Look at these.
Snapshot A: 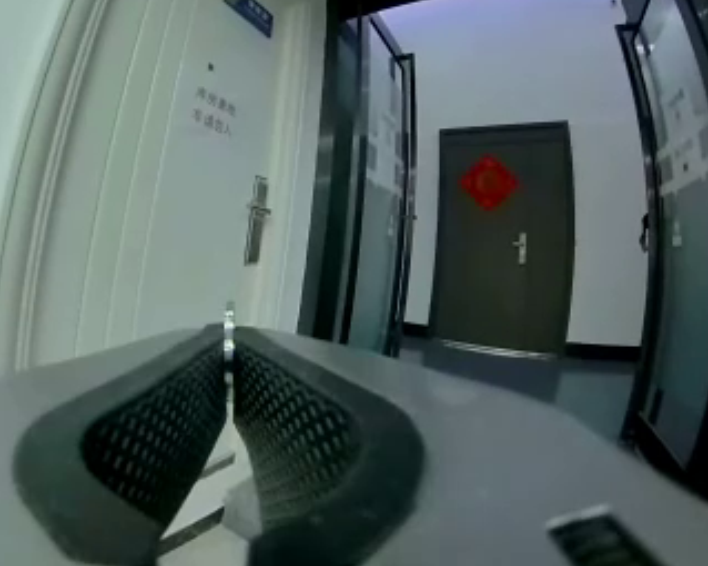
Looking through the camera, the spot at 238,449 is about 4.7ft away.
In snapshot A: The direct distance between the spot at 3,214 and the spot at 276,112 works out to 3.6ft.
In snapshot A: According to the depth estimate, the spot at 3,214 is 1.3ft from the camera.
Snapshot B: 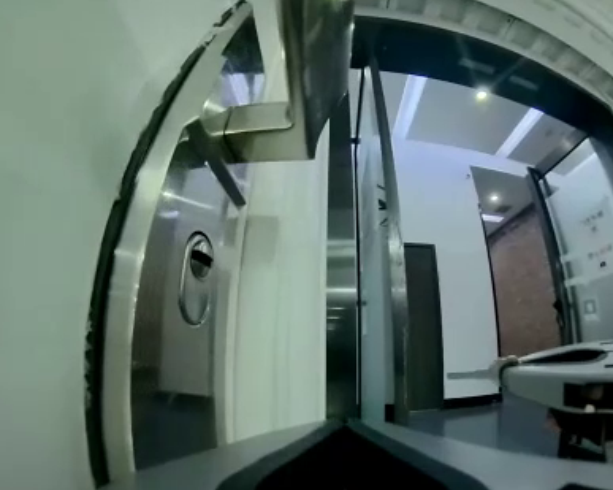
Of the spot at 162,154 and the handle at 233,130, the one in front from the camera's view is the spot at 162,154.
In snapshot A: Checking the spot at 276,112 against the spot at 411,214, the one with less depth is the spot at 276,112.
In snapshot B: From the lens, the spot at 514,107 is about 9.6ft away.
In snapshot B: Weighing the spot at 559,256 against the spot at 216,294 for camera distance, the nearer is the spot at 216,294.
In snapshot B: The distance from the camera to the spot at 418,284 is 10.1ft.
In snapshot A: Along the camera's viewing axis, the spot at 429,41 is 12.5ft out.
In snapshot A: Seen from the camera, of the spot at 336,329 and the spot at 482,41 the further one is the spot at 482,41.
